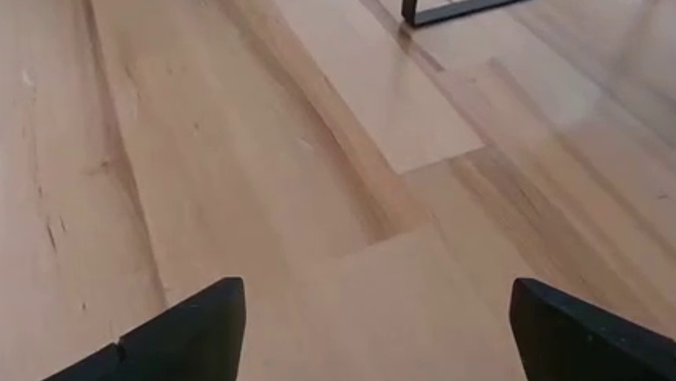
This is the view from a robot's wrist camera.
Operator: What's the 3D distance the spot at pixel 550,274 to the spot at pixel 435,190?
(A) 5 cm
(B) 2 cm
Robot: A
Operator: Is the gap between the camera and the spot at pixel 135,217 smaller than 8 cm?
(A) Yes
(B) No
Robot: B
Operator: Give me the depth of the spot at pixel 289,41.
(A) 26 cm
(B) 48 cm
(C) 160 cm
(D) 87 cm
Robot: A
